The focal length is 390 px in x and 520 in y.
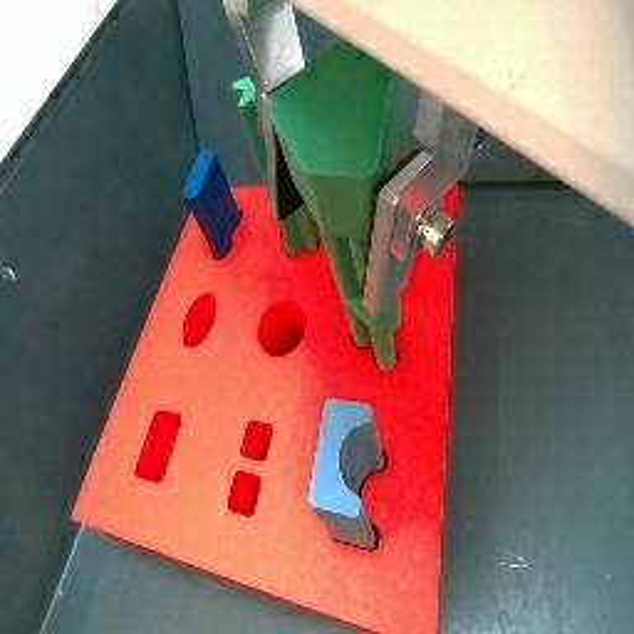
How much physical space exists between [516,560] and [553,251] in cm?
18.0

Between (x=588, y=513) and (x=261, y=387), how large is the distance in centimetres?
20.4

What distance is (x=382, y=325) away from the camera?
0.636ft

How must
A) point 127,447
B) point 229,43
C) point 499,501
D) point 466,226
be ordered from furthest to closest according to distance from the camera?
1. point 229,43
2. point 466,226
3. point 127,447
4. point 499,501

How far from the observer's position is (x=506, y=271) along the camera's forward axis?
305 millimetres

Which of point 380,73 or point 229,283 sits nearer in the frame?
point 380,73

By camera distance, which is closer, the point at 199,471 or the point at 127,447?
the point at 199,471

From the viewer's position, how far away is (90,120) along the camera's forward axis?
32.9 centimetres

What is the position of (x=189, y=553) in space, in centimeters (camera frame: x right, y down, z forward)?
(-6.9, 10.1, 22.2)

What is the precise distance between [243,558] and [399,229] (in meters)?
0.169

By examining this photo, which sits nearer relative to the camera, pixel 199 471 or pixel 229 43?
pixel 199 471

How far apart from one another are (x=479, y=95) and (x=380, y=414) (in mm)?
177

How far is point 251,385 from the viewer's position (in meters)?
0.260

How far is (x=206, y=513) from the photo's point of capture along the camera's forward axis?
0.230m

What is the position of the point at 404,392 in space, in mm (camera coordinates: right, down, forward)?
(57, 33, 231)

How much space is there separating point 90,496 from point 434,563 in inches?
8.54

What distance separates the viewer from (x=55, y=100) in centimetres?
30.6

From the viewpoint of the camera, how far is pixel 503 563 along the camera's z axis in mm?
224

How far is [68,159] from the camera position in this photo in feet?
1.024

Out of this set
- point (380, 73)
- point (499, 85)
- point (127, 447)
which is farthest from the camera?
point (127, 447)

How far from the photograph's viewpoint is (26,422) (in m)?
0.279

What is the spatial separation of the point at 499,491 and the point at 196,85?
15.76 inches

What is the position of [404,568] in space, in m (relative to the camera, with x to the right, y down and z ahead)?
(0.047, 0.093, 0.192)
